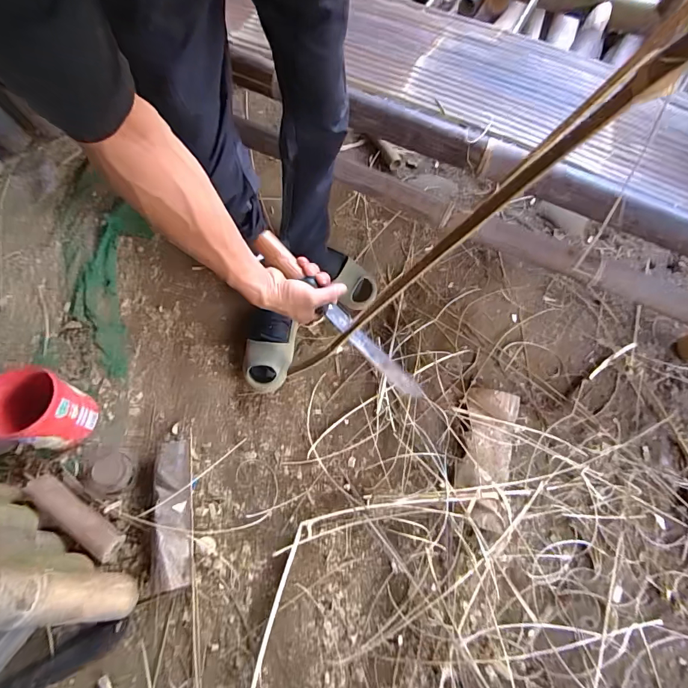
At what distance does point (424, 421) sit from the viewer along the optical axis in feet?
2.95

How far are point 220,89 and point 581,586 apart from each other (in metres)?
1.07

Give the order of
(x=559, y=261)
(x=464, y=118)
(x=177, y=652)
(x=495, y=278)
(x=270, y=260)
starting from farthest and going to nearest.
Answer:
(x=495, y=278) → (x=559, y=261) → (x=464, y=118) → (x=177, y=652) → (x=270, y=260)

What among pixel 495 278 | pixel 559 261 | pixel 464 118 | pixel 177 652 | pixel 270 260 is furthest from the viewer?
pixel 495 278

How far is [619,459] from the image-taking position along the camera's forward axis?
0.87 meters

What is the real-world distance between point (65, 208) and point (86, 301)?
33.6cm

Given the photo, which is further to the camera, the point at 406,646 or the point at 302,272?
the point at 406,646

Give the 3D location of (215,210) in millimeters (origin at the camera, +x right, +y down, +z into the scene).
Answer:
(-140, -145, 425)

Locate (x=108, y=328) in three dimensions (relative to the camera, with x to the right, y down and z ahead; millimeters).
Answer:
(-577, -38, 961)

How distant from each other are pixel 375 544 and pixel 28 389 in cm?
78.2

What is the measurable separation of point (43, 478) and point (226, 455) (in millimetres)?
366

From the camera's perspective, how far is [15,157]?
3.858ft

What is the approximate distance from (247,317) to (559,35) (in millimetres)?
1276

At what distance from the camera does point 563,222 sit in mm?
1106

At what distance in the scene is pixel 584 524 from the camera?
822mm

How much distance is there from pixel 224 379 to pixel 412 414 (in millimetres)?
450

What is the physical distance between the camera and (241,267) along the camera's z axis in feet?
1.53

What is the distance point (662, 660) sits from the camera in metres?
0.75

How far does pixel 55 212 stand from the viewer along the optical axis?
1115 mm

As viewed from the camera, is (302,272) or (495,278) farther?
(495,278)

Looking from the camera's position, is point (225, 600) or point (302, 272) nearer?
point (302, 272)

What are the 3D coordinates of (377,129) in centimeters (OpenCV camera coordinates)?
(6.8, -43.7, 79.9)

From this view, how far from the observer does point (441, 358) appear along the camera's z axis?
0.94 meters
